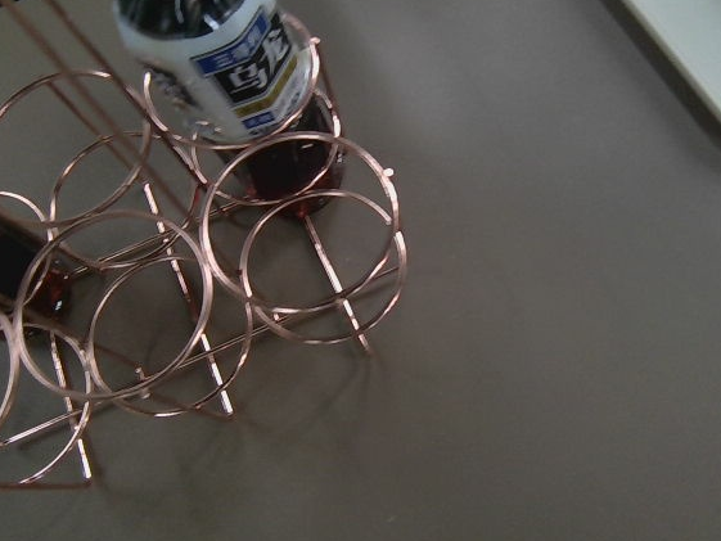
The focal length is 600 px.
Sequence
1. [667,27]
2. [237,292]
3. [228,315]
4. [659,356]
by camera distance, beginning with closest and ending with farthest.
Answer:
[237,292] < [659,356] < [228,315] < [667,27]

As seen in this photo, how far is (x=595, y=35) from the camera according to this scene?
412 millimetres

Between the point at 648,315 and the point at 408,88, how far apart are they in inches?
8.50

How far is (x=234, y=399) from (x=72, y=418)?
9.8cm

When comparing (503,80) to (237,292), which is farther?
(503,80)

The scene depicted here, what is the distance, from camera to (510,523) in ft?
1.027

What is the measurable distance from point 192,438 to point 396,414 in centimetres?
12.0

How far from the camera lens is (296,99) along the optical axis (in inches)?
11.03

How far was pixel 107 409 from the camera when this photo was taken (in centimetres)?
36.2

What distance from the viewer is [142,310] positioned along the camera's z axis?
1.252 feet

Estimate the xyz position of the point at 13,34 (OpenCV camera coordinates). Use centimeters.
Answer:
(-26.9, -18.3, 47.4)

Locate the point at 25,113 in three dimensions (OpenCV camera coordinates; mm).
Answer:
(-245, -114, 446)

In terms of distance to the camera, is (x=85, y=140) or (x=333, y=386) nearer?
(x=333, y=386)

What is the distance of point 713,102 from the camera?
369 mm

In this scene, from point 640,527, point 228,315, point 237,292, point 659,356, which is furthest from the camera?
point 228,315

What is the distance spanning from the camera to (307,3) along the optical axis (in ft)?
1.478

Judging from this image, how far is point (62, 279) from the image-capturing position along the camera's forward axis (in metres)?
0.379

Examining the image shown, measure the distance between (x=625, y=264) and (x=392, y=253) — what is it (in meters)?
0.140

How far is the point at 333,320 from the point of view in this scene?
0.363 m

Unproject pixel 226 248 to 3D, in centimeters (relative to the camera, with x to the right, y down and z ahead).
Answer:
(-8.6, -1.4, 38.9)

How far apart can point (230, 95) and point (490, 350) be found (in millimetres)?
200

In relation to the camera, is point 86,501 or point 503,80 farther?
point 503,80

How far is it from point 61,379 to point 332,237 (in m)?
0.187
